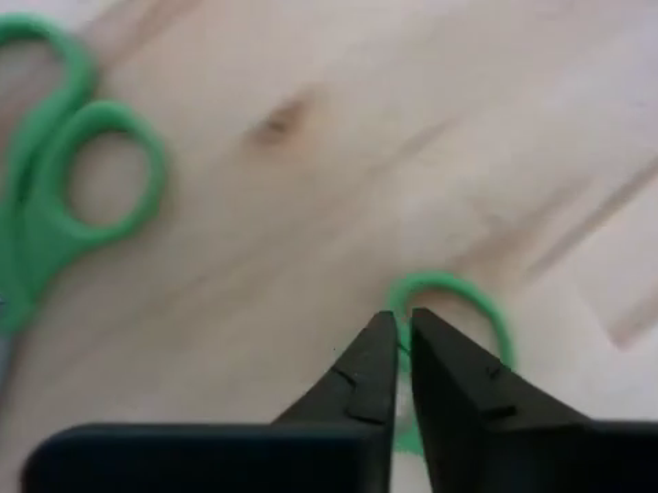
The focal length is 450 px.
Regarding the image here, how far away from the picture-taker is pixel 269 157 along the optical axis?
125mm

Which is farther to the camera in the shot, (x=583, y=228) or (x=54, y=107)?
(x=583, y=228)

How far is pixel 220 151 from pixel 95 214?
38 mm

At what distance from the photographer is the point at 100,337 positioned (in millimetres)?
131

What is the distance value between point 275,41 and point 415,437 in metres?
0.127

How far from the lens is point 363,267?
13.3cm

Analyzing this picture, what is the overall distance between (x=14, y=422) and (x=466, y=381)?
0.435 ft

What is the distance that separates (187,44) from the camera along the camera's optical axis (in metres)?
0.119

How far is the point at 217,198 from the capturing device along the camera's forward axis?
0.415 feet

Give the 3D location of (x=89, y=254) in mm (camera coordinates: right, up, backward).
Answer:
(-65, -2, -127)

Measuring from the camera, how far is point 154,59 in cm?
11.9

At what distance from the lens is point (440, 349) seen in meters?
0.080

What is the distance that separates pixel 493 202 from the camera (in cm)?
13.3

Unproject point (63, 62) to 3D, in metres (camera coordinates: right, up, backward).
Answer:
(-0.067, 0.046, -0.117)

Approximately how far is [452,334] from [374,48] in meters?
0.081

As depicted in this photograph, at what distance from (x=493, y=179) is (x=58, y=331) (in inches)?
5.25

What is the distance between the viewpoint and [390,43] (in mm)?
122

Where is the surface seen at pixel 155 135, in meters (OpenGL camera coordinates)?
(-0.046, 0.030, -0.122)

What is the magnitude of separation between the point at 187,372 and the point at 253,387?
20 millimetres
